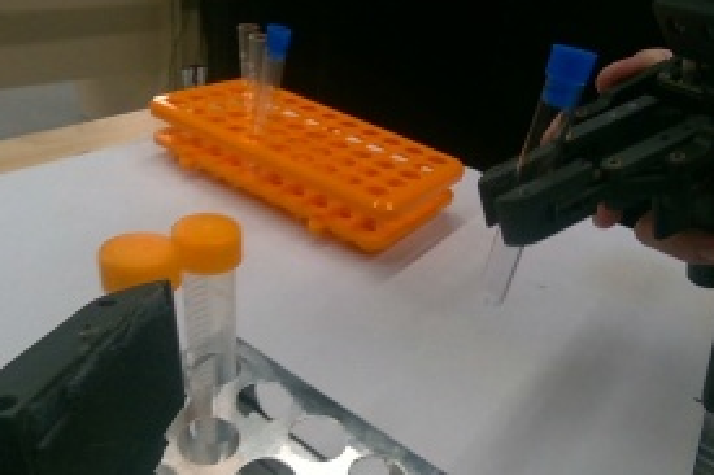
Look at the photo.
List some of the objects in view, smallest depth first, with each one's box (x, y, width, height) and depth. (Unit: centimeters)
clear test tube: [99, 231, 85, 117], 14.9 cm
clear test tube: [171, 213, 70, 202], 16.5 cm
orange plastic rack: [151, 80, 311, 172], 39.5 cm
clear test tube: [244, 31, 23, 70], 41.3 cm
clear test tube: [236, 23, 24, 57], 43.8 cm

